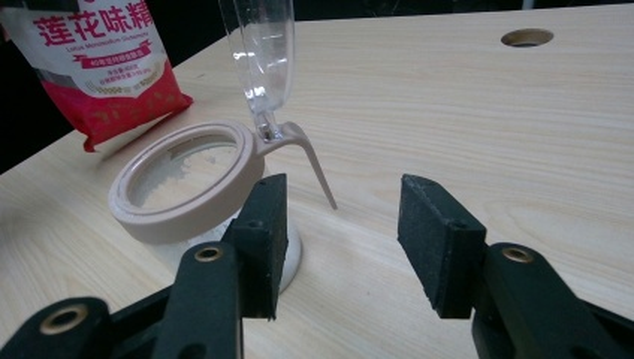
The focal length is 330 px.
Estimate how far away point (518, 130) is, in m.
0.256
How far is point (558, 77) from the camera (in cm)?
29.4
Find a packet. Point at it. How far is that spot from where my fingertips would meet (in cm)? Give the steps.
Where the fingertips would meet: at (342, 198), depth ~ 11.2 cm
Packet: at (88, 44), depth ~ 32.6 cm
Ahead = object depth - fingertip depth = 32.6 - 11.2 = 21.4 cm
Right of the fingertips ~ -23.9 cm
Down from the fingertips ~ -14.3 cm
Total distance = sqrt(ahead**2 + right**2 + down**2) = sqrt(21.4**2 + (-23.9)**2 + (-14.3)**2) = 35.1 cm
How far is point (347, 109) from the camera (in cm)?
34.1
